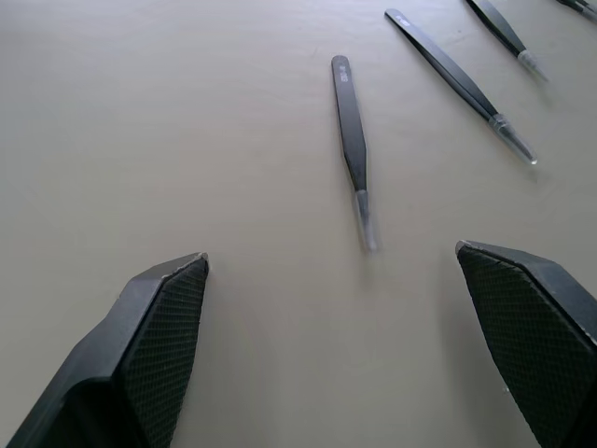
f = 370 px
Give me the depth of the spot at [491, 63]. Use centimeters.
16.3 centimeters from the camera.
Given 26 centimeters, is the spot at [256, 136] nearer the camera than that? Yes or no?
yes
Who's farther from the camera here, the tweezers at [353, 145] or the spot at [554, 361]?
The tweezers at [353, 145] is farther.
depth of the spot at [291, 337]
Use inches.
It's about 3.7 inches away.
